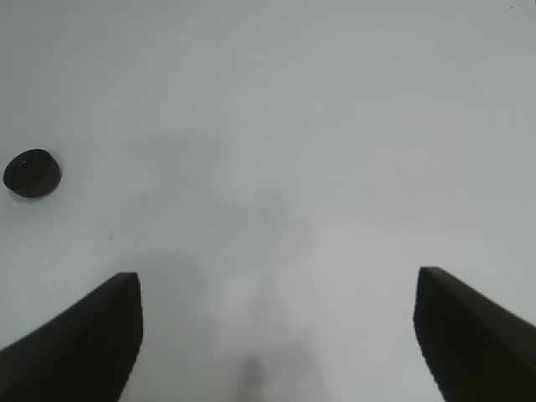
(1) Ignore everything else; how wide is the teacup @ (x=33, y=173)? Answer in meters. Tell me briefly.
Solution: The teacup @ (x=33, y=173): about 0.045 m.
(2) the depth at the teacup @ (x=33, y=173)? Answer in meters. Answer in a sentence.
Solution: I'd estimate 0.388 m.
